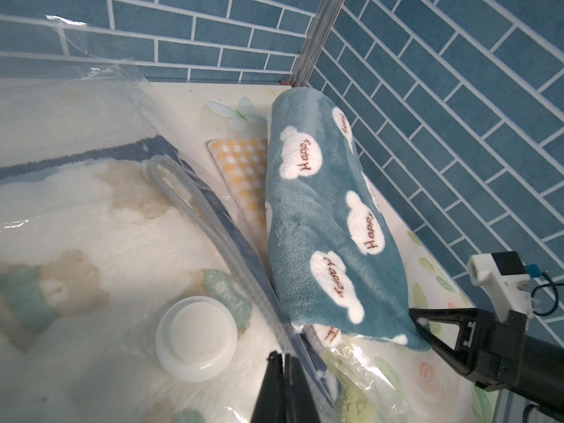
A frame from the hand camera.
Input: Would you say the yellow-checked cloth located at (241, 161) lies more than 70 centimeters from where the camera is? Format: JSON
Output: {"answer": false}
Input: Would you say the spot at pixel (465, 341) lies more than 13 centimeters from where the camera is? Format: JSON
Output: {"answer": true}
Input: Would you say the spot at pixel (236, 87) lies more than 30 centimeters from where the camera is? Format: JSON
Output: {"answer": true}
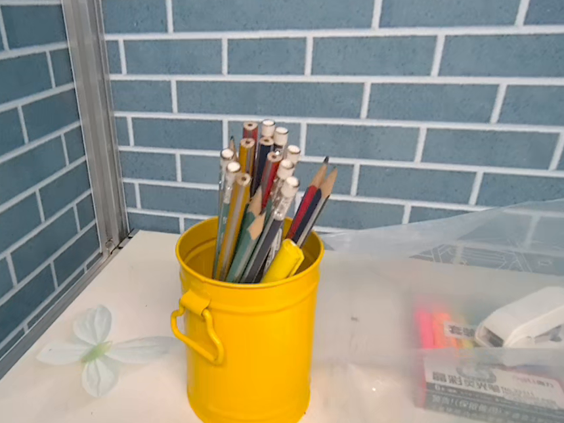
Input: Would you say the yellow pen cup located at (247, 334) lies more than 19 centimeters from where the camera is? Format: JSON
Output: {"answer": true}
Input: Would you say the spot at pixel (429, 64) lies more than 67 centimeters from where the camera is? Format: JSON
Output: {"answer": false}
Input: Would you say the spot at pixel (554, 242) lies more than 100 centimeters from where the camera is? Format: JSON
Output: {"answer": false}
